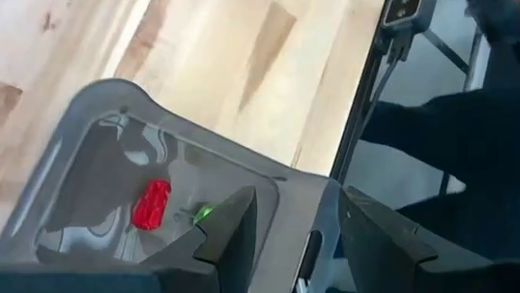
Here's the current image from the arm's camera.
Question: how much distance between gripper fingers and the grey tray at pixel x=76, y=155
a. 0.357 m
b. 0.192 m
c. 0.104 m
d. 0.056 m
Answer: b. 0.192 m

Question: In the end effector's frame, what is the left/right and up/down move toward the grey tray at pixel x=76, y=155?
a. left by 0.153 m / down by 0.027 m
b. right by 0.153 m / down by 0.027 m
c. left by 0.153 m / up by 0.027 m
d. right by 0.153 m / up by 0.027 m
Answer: a. left by 0.153 m / down by 0.027 m

